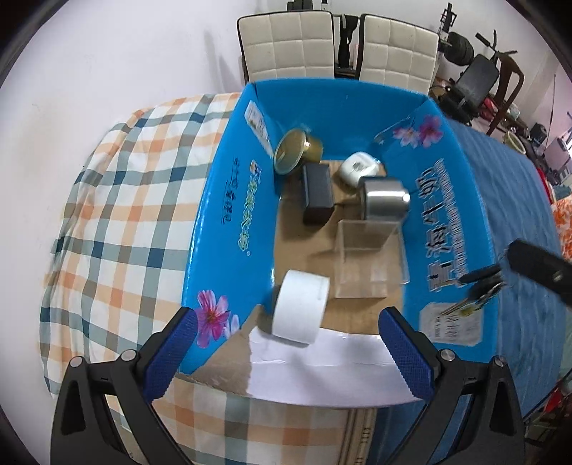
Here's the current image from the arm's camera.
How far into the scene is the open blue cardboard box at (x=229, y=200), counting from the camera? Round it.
About 19 centimetres.
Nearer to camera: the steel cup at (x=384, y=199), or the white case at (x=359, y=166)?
Pretty sure it's the steel cup.
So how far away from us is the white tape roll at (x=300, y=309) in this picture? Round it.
It's about 17 centimetres away.
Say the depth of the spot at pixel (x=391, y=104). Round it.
About 22 centimetres from the camera.
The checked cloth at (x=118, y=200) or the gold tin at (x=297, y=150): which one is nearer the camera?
The closer one is the gold tin.
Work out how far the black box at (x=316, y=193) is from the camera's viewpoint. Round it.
I'd estimate 22 centimetres.
